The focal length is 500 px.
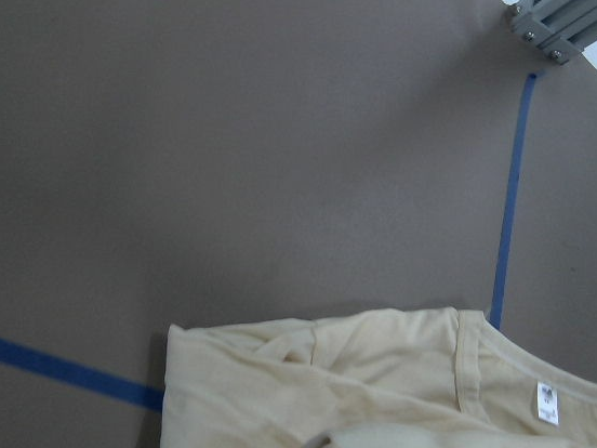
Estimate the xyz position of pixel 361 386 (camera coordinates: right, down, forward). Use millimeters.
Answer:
(39, 100, 310)

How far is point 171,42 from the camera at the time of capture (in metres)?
0.32

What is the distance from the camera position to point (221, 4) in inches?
13.38

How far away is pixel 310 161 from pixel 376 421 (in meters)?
0.17

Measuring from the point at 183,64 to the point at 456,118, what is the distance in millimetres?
219

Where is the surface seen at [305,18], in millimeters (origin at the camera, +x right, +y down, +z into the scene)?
(5, -149, 366)

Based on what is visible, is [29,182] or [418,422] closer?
[29,182]

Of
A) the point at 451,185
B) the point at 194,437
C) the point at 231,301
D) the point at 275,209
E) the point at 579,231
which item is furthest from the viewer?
the point at 579,231

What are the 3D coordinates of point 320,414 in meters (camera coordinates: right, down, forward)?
(0.013, 0.111, 0.293)

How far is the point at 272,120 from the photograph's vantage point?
33.5 cm

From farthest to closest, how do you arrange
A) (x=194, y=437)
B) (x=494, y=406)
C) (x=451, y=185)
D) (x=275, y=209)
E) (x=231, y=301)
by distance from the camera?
(x=451, y=185) > (x=494, y=406) > (x=275, y=209) > (x=231, y=301) > (x=194, y=437)

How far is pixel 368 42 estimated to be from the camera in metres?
0.39

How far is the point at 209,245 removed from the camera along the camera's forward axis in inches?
11.67

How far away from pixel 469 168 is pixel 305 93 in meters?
0.15

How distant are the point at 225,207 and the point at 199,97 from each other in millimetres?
72

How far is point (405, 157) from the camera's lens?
0.37m

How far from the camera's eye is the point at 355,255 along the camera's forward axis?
0.34 m

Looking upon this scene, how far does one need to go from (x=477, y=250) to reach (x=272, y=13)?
230 mm

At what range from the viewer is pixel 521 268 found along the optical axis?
396 mm

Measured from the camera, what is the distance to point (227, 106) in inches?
12.74

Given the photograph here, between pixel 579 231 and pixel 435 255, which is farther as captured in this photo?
pixel 579 231

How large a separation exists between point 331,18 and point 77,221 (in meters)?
0.23

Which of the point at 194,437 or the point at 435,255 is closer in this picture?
the point at 194,437
